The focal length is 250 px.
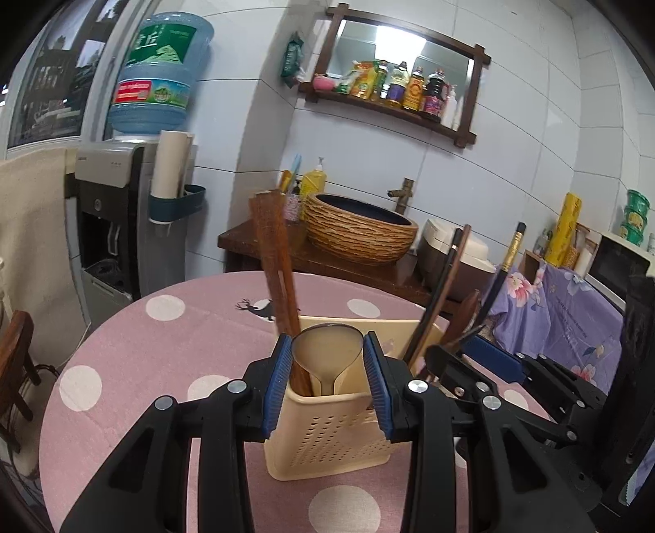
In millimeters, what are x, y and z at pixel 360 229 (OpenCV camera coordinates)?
(86, -119, 655)

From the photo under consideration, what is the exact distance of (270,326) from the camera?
38.6 centimetres

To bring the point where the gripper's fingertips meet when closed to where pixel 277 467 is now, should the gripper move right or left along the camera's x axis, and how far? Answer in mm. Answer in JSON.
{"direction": "left", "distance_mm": 44}

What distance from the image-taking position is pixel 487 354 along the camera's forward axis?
0.473 ft

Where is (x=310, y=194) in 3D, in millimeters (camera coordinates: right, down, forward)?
(-55, -257, 780)

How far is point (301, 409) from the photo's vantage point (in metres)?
0.113

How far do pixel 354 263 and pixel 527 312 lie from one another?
1.921 feet

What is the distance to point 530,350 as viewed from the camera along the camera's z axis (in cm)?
62.8

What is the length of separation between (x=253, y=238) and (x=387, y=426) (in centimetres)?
70.9

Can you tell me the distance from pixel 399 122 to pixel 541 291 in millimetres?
935

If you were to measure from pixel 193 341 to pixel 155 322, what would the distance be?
0.242 ft

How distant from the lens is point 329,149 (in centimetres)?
96.6

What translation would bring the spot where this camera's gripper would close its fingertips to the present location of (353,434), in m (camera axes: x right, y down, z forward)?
(0.017, 0.075, 0.017)

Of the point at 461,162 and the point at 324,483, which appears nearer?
the point at 324,483

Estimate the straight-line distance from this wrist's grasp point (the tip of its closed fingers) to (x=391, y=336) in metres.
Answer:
0.090

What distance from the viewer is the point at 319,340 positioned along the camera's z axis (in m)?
0.123

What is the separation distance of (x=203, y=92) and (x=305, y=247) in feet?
2.019

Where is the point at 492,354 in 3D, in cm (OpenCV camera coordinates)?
(11.4, 5.5, 14.1)

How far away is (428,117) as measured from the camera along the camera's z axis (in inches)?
30.21

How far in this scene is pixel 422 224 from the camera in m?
1.040

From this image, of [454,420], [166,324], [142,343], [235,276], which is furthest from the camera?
[235,276]

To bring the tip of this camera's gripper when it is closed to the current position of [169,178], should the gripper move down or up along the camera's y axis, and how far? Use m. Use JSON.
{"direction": "up", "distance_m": 0.263}

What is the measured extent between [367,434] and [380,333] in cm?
8.1

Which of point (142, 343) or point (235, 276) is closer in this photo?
point (142, 343)

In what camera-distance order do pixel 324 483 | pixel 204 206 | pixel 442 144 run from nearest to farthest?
pixel 324 483 → pixel 204 206 → pixel 442 144

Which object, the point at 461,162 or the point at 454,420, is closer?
the point at 454,420

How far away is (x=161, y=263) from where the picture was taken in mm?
657
